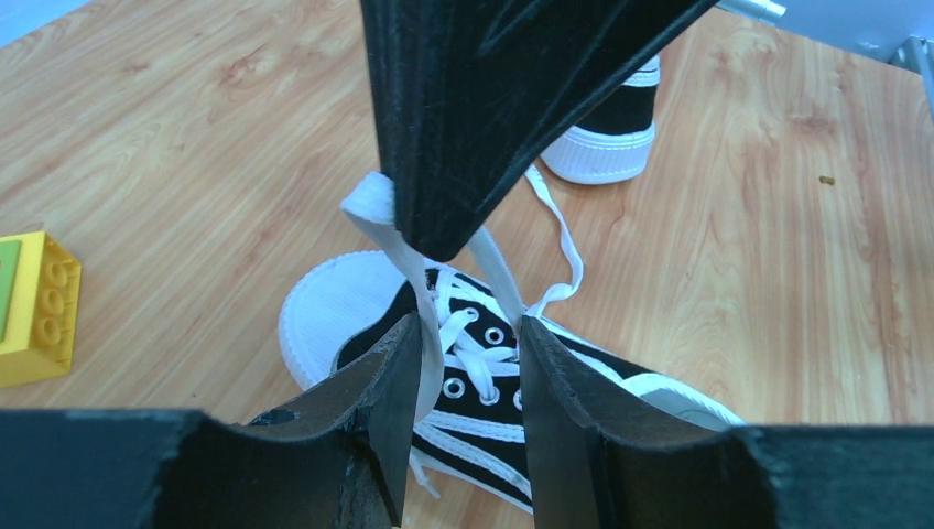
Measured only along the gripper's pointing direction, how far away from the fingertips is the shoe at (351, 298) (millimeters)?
50 mm.

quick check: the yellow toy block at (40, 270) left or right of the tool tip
Left.

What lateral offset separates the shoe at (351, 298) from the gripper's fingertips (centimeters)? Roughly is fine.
6 cm to the left.

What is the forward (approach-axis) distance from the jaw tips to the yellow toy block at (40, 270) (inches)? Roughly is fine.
2 in.

